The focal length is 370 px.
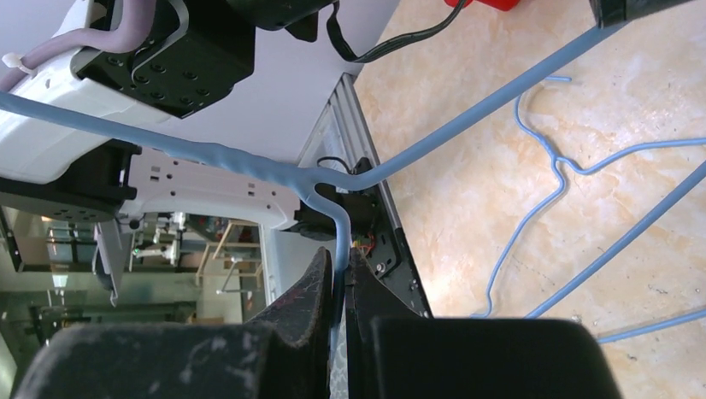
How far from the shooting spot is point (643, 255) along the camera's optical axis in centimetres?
26.6

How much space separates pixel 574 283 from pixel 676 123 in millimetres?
139

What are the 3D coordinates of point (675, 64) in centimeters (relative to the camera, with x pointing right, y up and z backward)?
(23.0, 9.6, -26.0)

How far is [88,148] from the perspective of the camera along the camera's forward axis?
0.28m

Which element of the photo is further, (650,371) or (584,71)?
(584,71)

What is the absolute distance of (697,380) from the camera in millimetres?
235

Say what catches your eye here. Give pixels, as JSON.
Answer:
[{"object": "held hanger", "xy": [247, 161]}, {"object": "hangers", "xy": [555, 157]}]

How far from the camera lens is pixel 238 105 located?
2.412 ft

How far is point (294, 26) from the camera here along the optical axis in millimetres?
184

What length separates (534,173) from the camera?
350mm

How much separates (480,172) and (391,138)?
0.632 feet

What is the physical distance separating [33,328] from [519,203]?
16.987ft

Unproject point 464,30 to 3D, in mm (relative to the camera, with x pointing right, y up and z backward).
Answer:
(136, 207, -450)

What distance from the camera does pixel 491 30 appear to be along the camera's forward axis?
0.41 m

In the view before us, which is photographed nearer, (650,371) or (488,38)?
(650,371)

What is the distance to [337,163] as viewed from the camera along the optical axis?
71.1cm

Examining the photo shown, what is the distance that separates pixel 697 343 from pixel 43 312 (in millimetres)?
5172

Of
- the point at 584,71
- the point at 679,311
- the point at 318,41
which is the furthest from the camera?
the point at 318,41
